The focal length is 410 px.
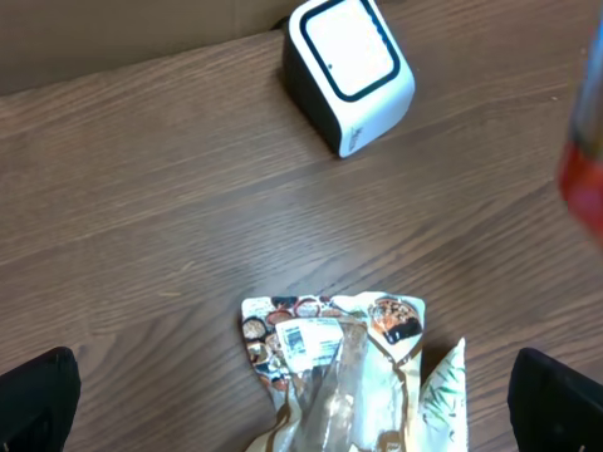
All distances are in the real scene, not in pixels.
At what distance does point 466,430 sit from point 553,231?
21.3 cm

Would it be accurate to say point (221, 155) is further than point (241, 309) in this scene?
Yes

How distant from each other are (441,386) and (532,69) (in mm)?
370

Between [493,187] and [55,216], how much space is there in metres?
0.42

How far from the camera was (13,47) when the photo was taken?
0.35 meters

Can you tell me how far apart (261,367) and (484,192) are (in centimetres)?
27.9

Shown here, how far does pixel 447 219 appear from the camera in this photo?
0.40 metres

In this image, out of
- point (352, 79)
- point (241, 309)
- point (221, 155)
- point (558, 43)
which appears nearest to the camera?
point (241, 309)

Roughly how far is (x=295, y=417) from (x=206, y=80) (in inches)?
15.93

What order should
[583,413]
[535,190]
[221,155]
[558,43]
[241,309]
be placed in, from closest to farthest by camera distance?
[583,413]
[241,309]
[221,155]
[535,190]
[558,43]

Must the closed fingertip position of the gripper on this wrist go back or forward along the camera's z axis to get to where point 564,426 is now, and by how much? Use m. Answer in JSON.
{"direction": "back", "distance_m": 0.018}

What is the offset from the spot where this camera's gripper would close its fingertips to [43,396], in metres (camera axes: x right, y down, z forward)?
(-0.048, 0.000, -0.016)

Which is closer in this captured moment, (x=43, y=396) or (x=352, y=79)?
(x=43, y=396)

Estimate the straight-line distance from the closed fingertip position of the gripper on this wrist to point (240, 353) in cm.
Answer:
26.5

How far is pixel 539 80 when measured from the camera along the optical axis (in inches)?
18.38

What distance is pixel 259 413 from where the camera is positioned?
64mm

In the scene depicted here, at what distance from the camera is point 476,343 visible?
0.37m

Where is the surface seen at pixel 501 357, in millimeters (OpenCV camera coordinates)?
(181, 119, 373)

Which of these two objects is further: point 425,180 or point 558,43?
point 558,43

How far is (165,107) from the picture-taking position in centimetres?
40.1

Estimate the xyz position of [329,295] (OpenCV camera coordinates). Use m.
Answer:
(0.025, 0.063, 0.369)

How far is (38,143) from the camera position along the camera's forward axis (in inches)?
14.78

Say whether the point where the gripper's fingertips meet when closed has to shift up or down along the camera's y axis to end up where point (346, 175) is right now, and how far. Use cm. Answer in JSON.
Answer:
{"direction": "up", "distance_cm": 8.4}

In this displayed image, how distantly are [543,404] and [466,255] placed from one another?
33.2 cm

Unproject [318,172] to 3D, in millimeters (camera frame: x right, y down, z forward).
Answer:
(16, -52, 401)

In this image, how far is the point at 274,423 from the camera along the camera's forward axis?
61mm

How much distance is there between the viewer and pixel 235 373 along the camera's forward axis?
34.0 centimetres
